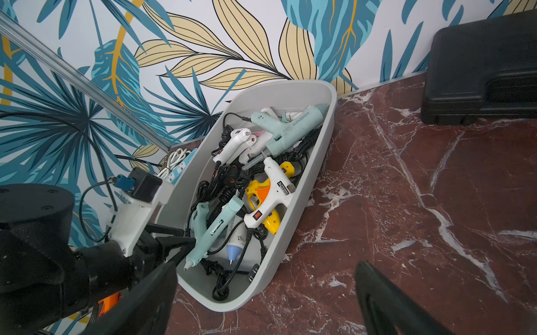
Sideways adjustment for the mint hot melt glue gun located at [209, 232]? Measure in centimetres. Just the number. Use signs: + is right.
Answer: -11
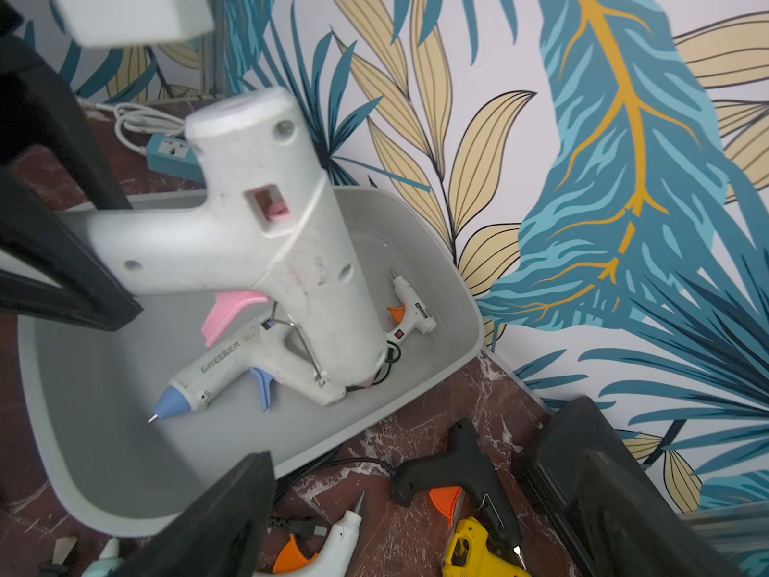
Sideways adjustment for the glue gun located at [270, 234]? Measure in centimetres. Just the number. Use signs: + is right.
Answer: -6
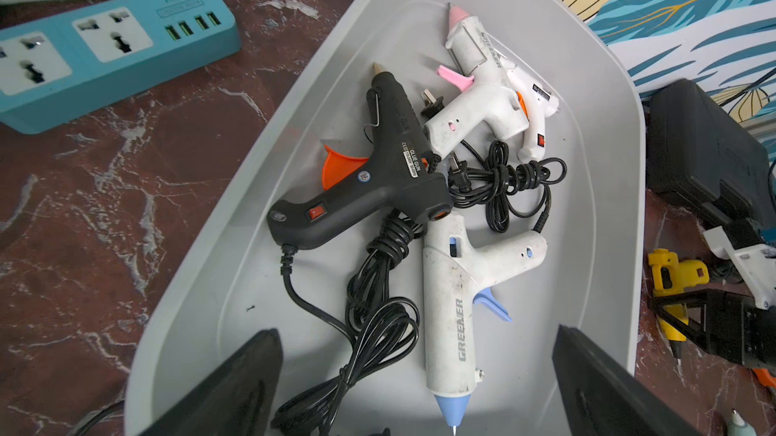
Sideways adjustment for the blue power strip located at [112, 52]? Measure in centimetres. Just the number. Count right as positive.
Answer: -22
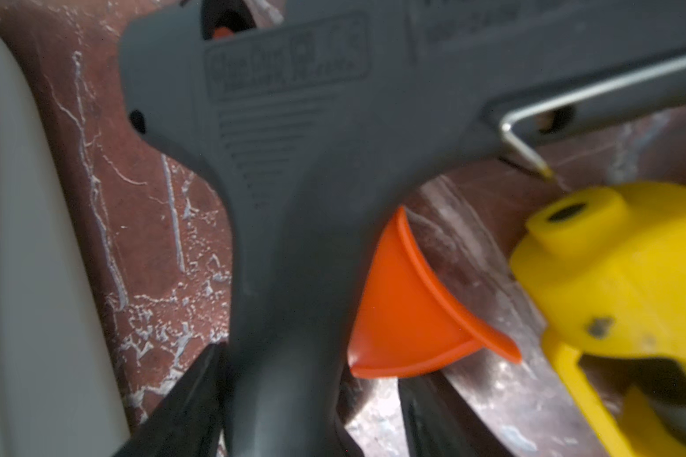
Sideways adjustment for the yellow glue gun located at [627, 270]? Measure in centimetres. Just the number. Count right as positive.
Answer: 6
